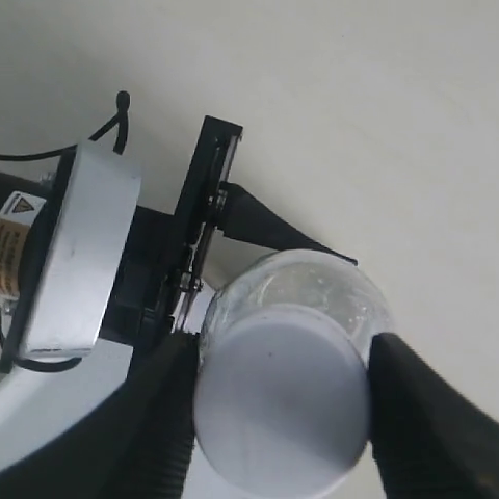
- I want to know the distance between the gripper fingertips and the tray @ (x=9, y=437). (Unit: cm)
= 31.7
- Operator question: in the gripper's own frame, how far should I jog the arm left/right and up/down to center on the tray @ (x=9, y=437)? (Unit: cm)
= left 18.3, down 18.3
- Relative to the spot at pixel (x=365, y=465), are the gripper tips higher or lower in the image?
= higher
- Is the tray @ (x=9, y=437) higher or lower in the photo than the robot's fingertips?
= lower
